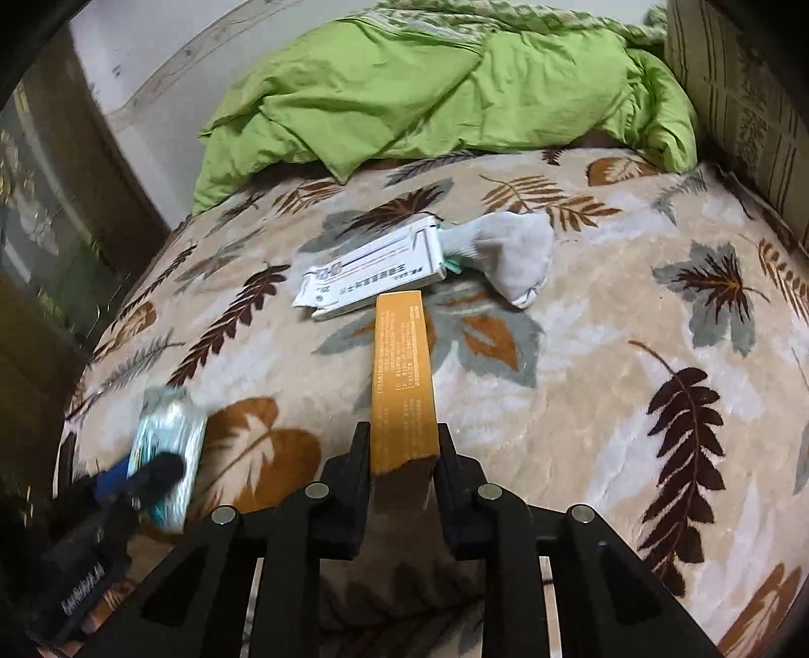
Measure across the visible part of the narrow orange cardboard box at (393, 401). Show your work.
Real span ~ 2.3 cm
Edge pixels: (371, 401), (434, 401)
Span in pixels = 434 - 371 = 63 px
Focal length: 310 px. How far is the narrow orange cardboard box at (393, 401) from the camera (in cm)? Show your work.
Distance = focal length * real span / span in pixels = 310 * 2.3 / 63 = 11.3 cm
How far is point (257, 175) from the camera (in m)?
0.55
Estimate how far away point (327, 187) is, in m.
0.43
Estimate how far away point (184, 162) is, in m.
0.72
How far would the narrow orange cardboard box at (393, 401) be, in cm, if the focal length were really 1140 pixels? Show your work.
Distance = focal length * real span / span in pixels = 1140 * 2.3 / 63 = 41.6 cm
